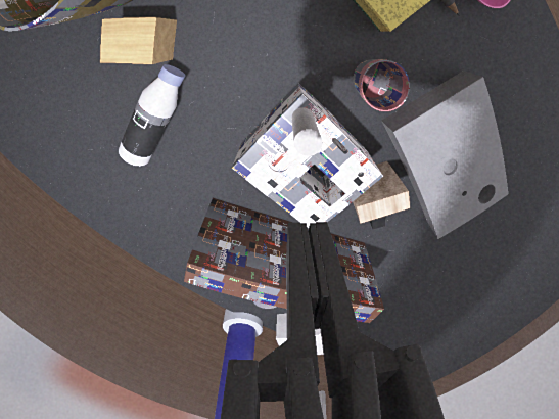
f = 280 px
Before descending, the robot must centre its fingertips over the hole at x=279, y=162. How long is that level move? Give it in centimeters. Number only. 4.6
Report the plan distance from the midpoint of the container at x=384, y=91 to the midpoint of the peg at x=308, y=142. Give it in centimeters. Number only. 9.7
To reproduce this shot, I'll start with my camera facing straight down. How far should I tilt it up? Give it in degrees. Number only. 35
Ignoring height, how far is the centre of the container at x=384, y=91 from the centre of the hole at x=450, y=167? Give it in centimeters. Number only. 14.7
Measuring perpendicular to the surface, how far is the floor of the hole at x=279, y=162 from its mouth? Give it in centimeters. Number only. 0.3
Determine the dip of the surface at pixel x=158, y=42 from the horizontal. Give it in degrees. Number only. 89
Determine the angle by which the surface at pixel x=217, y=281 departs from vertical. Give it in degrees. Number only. 90
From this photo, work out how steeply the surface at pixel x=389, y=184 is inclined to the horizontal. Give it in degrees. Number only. 90
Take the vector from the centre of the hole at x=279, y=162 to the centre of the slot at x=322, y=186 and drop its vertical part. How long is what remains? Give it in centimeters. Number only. 5.6
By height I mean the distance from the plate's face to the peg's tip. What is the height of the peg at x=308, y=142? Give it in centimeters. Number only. 6.8
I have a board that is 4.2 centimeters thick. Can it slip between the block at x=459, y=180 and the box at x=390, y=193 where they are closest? No.
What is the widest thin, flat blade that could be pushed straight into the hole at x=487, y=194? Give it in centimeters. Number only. 3.4
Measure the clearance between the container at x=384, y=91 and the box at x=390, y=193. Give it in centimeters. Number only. 8.8
